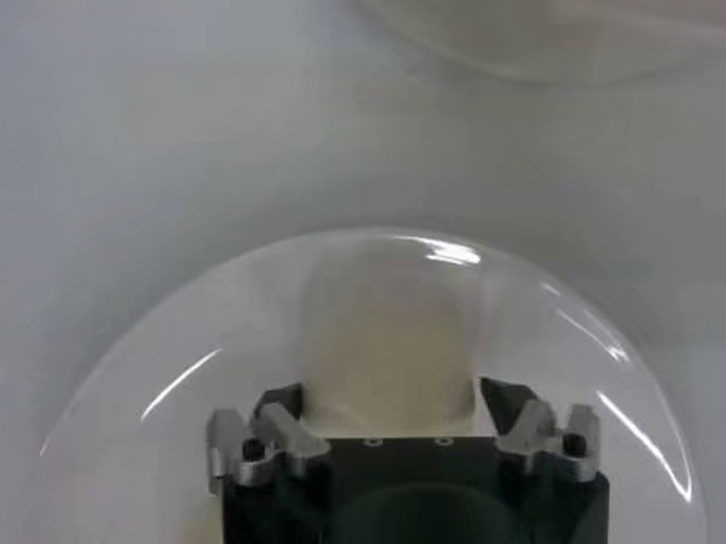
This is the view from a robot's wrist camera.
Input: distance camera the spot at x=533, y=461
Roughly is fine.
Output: It's about 15 centimetres away.
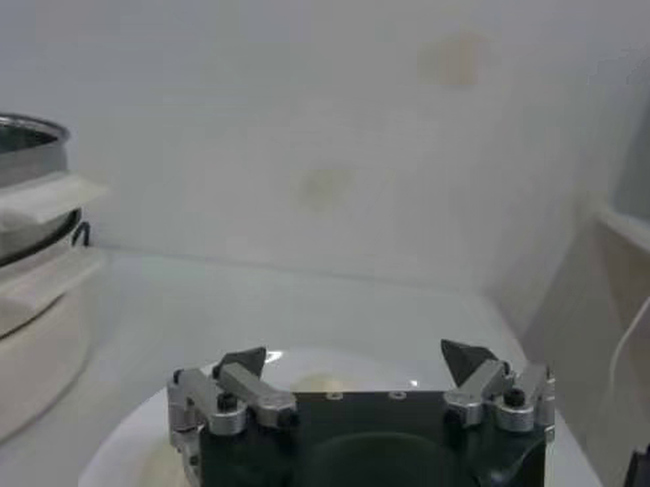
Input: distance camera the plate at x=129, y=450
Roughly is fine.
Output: It's about 34 centimetres away.
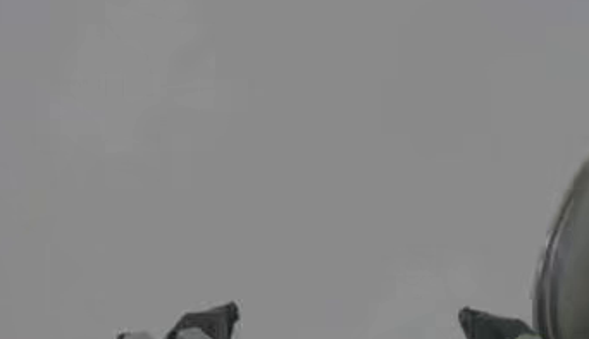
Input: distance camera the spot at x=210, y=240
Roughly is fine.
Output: It's about 58 centimetres away.
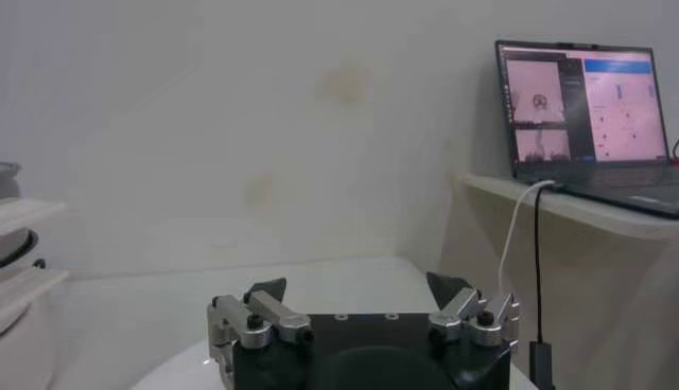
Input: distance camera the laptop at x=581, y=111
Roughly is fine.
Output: It's about 66 centimetres away.
